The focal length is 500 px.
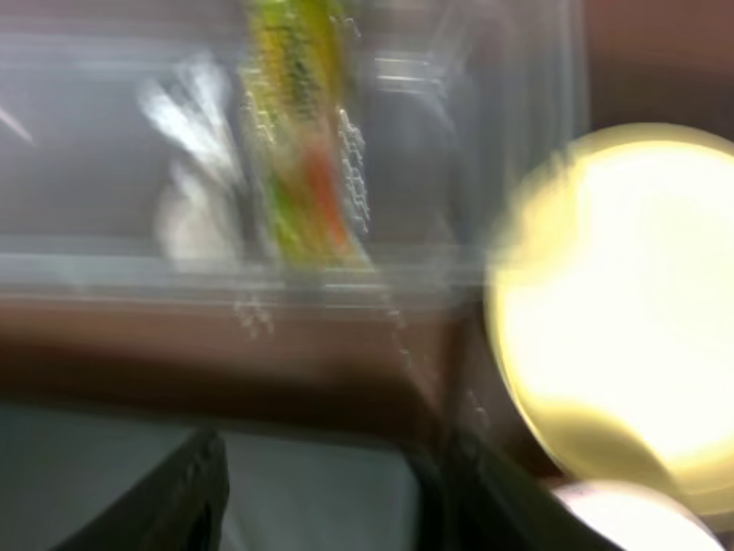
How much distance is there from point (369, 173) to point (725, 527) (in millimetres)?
261

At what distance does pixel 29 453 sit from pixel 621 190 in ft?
1.11

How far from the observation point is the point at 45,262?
244 mm

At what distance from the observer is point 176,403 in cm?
24.4

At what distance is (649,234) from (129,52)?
300mm

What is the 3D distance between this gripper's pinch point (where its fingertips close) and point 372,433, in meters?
0.17

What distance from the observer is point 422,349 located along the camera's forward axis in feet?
0.86

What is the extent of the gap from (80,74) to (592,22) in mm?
290

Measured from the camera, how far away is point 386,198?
266 millimetres

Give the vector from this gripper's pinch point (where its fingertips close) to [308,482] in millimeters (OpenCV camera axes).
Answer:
(-22, 70, 153)

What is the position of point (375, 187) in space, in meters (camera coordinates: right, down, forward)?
(0.004, -0.047, 0.266)

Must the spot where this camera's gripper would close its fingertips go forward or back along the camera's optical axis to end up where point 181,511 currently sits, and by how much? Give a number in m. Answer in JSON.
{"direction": "back", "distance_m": 0.028}

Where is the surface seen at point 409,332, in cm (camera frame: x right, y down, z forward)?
(2.1, 3.0, 26.2)

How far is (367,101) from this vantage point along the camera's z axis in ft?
0.89

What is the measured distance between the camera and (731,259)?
0.932 ft

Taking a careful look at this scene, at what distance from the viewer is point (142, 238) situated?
25.1cm

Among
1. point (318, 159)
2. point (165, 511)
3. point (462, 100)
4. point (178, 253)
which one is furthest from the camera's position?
point (462, 100)

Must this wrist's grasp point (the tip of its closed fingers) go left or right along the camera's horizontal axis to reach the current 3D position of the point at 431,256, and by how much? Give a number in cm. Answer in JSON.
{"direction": "right", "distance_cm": 4.2}

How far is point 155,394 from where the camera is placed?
0.800 feet

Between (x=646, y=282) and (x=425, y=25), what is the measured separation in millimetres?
187

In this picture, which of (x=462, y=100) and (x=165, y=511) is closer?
(x=165, y=511)

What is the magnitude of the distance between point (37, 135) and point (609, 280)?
12.46 inches

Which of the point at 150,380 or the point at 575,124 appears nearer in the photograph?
the point at 150,380

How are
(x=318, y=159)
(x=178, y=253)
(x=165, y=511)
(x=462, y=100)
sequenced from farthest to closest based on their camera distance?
(x=462, y=100)
(x=178, y=253)
(x=318, y=159)
(x=165, y=511)

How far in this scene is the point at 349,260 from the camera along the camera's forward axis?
25.4 cm

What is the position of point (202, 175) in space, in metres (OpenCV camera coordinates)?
(-0.087, -0.053, 0.258)
